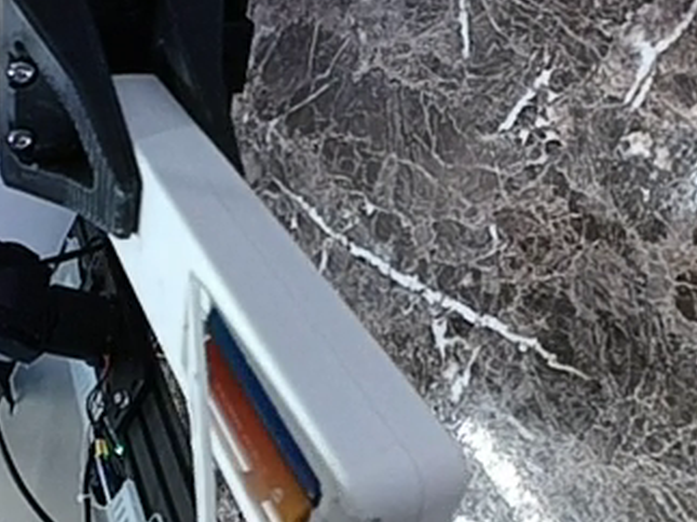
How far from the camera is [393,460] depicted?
0.305 feet

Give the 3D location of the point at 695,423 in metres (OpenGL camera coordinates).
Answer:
(0.131, -0.060, -0.253)

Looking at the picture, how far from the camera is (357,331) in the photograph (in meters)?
0.113

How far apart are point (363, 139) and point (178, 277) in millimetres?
317

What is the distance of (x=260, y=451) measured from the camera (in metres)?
0.116

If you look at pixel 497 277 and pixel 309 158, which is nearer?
pixel 497 277

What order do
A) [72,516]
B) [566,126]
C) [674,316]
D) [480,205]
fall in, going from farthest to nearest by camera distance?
[72,516] > [480,205] > [566,126] > [674,316]

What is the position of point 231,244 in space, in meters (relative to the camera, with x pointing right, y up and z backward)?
(-0.020, 0.003, -0.128)

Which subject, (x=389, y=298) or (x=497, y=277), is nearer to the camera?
(x=497, y=277)

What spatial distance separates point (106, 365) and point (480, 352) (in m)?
0.389

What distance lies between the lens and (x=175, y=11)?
0.186 m

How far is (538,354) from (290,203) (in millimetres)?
223

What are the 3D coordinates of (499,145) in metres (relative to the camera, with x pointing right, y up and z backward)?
(0.076, 0.056, -0.360)

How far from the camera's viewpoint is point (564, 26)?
342 mm

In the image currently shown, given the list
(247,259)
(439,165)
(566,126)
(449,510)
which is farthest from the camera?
(439,165)

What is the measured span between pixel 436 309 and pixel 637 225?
0.113m

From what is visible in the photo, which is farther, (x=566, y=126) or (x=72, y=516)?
(x=72, y=516)

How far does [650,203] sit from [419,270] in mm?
132

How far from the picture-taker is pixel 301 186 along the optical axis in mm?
482

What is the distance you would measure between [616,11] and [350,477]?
11.71 inches

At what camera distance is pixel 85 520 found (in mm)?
581

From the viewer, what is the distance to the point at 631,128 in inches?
11.95

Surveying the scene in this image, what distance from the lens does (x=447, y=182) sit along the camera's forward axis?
38.3 centimetres
